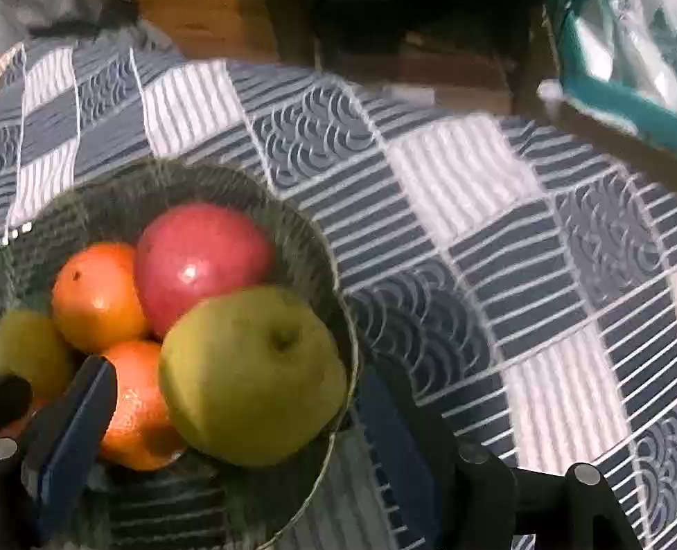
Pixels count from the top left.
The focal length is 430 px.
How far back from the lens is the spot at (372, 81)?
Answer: 64.9 cm.
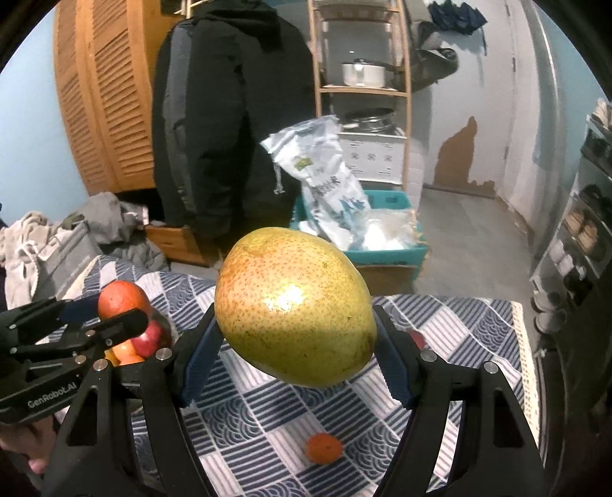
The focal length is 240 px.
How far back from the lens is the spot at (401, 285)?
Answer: 60.3 cm.
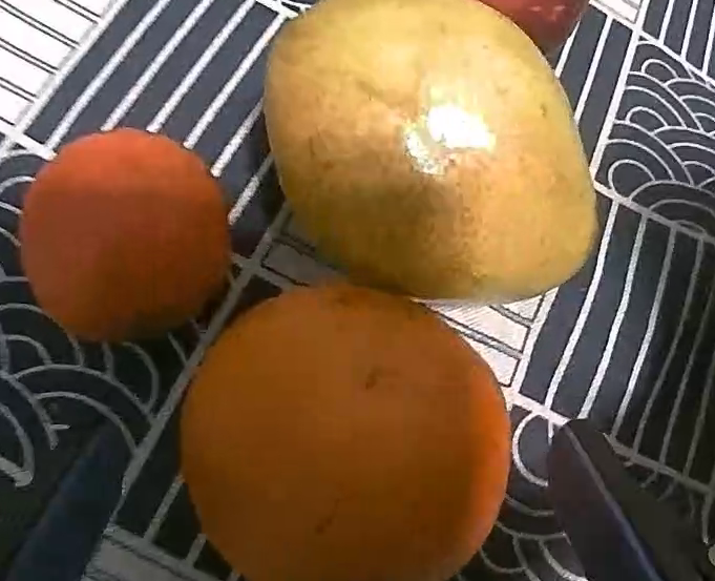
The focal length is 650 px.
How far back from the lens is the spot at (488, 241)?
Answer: 12.3 cm.
